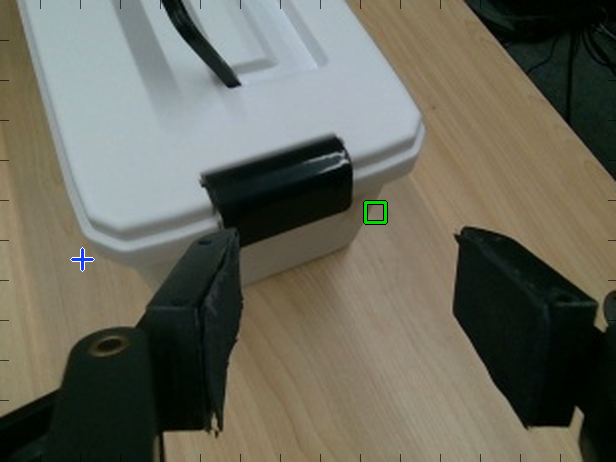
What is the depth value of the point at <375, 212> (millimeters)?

The depth at the point at <375, 212> is 363 millimeters.

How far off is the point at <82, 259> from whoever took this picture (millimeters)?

The distance from the camera to the point at <82, 259> comes out to 321 millimeters.

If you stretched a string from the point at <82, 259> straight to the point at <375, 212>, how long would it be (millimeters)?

In the real scene, the point at <82, 259> and the point at <375, 212> are separated by 230 millimeters, point to point.

